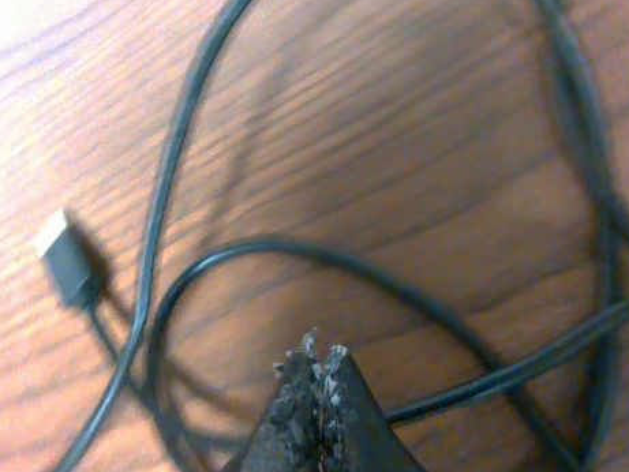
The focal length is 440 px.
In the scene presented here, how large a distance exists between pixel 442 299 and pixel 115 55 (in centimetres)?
17.2

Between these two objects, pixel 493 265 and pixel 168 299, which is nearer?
pixel 493 265

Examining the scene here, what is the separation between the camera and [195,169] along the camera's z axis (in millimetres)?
161

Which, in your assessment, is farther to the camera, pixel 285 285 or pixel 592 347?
pixel 285 285

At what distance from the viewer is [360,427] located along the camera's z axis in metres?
0.07

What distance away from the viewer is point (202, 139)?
16.4 cm

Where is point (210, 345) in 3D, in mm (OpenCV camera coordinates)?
(-33, 35, 140)

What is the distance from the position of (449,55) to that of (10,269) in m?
0.19

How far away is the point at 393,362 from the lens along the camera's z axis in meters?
0.12

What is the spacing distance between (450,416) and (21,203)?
0.19 metres

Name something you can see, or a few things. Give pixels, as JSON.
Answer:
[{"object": "black cables", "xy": [171, 156]}]

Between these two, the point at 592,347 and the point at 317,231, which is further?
the point at 317,231

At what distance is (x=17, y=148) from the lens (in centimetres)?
19.8

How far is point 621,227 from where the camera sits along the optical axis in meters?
0.11

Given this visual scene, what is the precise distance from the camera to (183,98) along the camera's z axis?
172 mm

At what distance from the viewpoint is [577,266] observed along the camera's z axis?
11.2cm

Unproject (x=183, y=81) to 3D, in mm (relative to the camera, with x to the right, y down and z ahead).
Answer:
(-52, -61, 175)

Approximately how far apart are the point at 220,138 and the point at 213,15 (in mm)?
57
